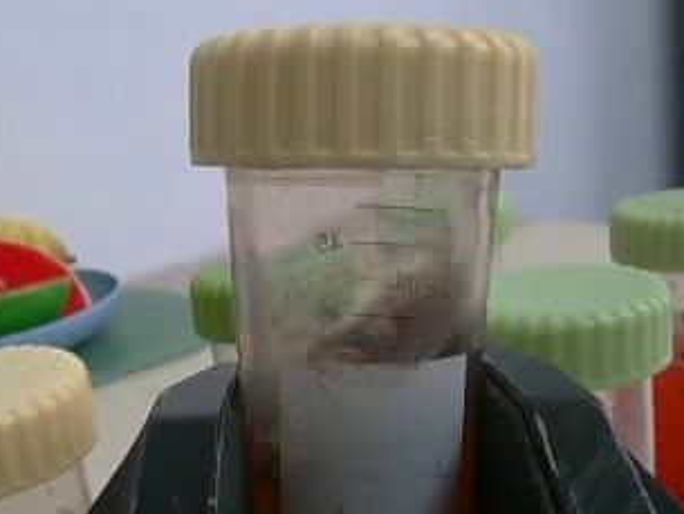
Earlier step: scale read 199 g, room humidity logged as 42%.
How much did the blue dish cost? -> I can't tell the dish's price from the photo.
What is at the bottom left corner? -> A container with a cream ribbed cap
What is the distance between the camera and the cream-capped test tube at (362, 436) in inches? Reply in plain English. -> Close to 3.2 in.
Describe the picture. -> A dark gripper holds a clear, cream-capped tube, with other capped containers and a blue dish of colourful items on a table behind it.
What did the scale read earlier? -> The scale read 199 g.
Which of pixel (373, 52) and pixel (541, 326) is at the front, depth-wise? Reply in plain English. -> Should be pixel (373, 52).
